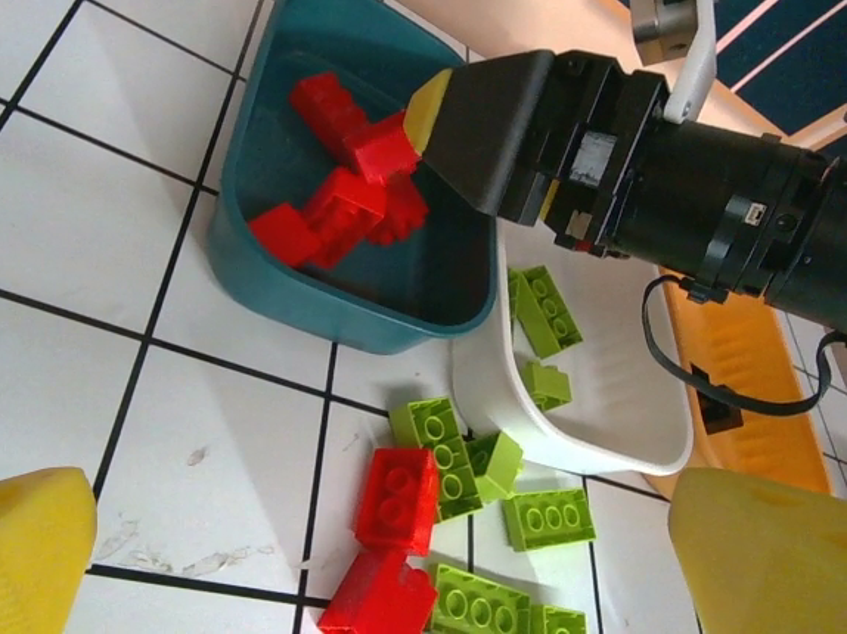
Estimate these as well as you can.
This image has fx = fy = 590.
If something struck the white tray at pixel [626, 419] on its left as seen in the photo, would the white tray at pixel [626, 419] move toward the middle or the edge of the frame? Answer: the edge
If an object sitting exactly at the photo's centre swapped places with the white tray at pixel [626, 419], which way would the white tray at pixel [626, 419] move, left or right? Answer: left
